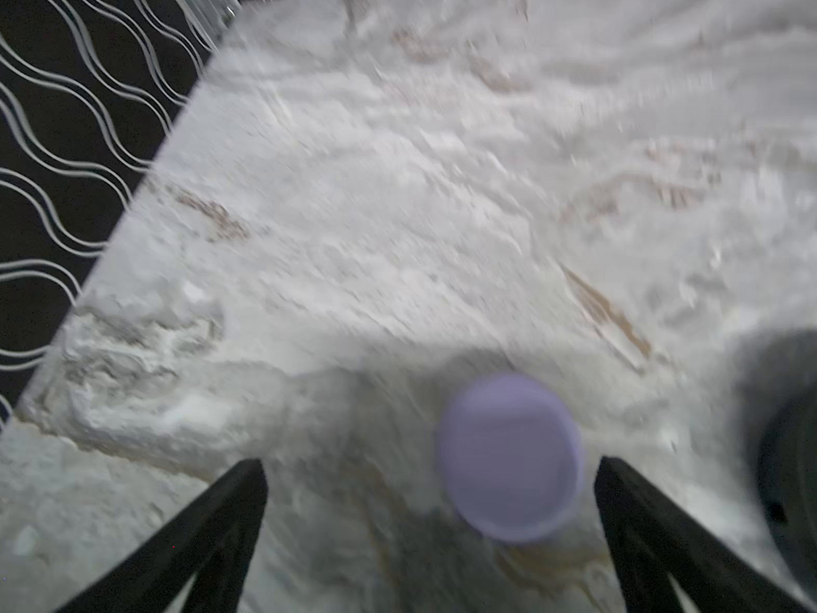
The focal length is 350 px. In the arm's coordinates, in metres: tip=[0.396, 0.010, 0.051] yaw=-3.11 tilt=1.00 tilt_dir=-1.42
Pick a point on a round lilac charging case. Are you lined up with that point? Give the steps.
Round lilac charging case: at (511, 457)
Where the gripper would land, going straight down: (448, 486)
Offset right in the image ≈ 0.022 m
Offset up in the image ≈ 0.008 m
Image right, in the arm's axes = (cos(yaw), sin(yaw)) = (cos(-3.11), sin(-3.11)) = (-1.000, -0.032)
Image up, in the arm's axes = (-sin(yaw), cos(yaw)) = (0.032, -1.000)
Move = offset right × image right + offset up × image up = 0.022 × (-1.000, -0.032) + 0.008 × (0.032, -1.000) = (-0.022, -0.009) m
Goal = tip + move = (0.396, 0.010) + (-0.022, -0.009) = (0.374, 0.001) m
Distance to move = √((-0.022)² + (-0.009)²) = 0.024 m
Lined up (within 0.02 m)? 0.024 ≥ 0.02, so no
